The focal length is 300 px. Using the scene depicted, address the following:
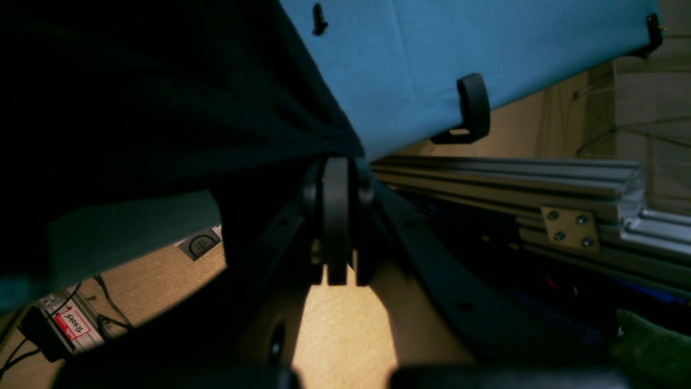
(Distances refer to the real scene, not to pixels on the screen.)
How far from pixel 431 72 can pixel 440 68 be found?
1.3 cm

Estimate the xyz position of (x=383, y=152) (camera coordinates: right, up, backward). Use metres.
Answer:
(0.033, 0.037, -0.256)

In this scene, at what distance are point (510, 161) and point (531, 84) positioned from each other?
0.11 m

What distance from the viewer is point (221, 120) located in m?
0.15

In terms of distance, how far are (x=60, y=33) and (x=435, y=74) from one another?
25.9 cm

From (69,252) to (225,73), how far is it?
0.14 m

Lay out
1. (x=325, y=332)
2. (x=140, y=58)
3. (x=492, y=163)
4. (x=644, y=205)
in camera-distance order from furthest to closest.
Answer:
1. (x=325, y=332)
2. (x=492, y=163)
3. (x=644, y=205)
4. (x=140, y=58)

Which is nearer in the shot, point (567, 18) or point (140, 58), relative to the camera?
point (140, 58)

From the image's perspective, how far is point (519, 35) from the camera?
31.9 centimetres

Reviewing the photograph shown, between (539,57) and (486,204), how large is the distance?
0.663ft

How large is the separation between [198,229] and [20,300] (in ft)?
0.32

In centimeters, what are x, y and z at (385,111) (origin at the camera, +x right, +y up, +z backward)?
(3.4, 7.1, -25.1)

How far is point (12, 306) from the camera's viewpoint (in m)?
0.16

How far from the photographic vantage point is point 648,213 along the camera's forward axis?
0.32 m

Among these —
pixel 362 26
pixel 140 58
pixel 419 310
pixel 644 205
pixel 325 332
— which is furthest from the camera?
pixel 325 332

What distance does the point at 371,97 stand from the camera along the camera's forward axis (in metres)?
0.24

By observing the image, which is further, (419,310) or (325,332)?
(325,332)

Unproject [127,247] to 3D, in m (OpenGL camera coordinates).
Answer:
(-0.133, -0.032, -0.179)

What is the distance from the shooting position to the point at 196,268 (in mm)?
864

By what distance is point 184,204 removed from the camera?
0.626ft

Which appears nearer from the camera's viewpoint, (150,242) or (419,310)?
(419,310)

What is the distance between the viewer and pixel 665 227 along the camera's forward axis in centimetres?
30.2

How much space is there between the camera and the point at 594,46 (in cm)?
38.7
